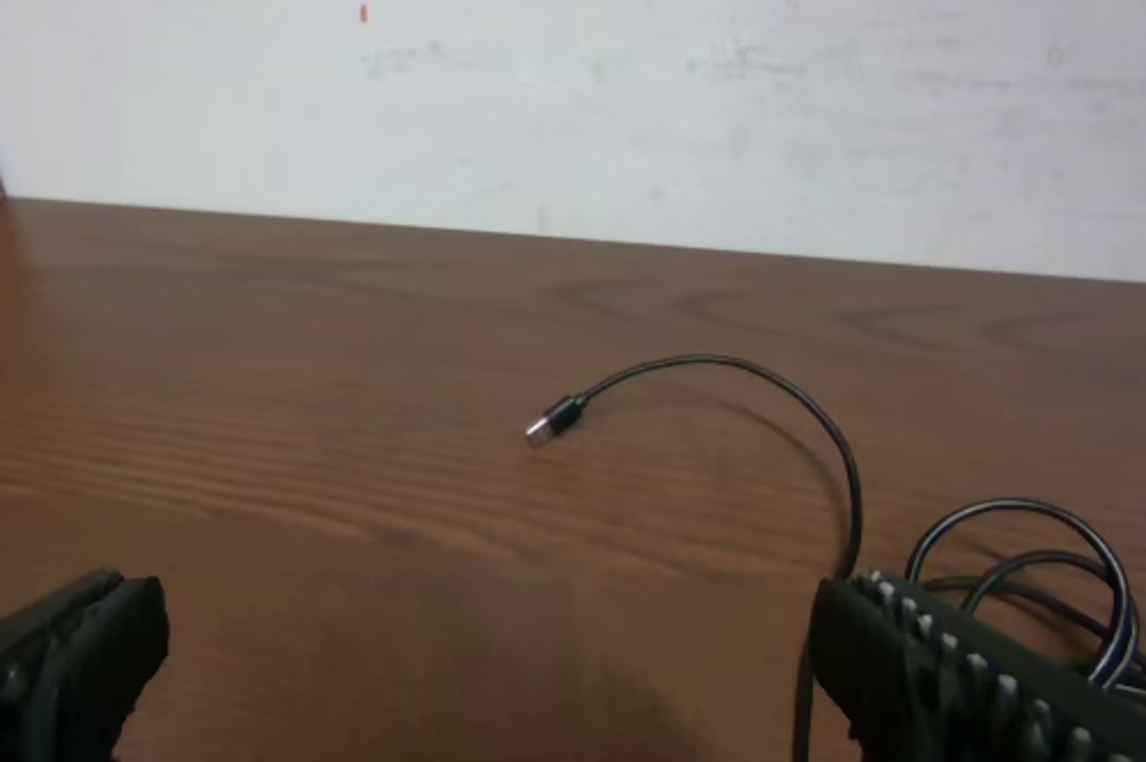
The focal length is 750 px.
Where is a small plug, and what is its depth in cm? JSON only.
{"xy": [559, 418], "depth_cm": 39.4}
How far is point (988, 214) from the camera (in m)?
0.56
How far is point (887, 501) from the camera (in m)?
0.35
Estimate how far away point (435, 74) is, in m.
0.57
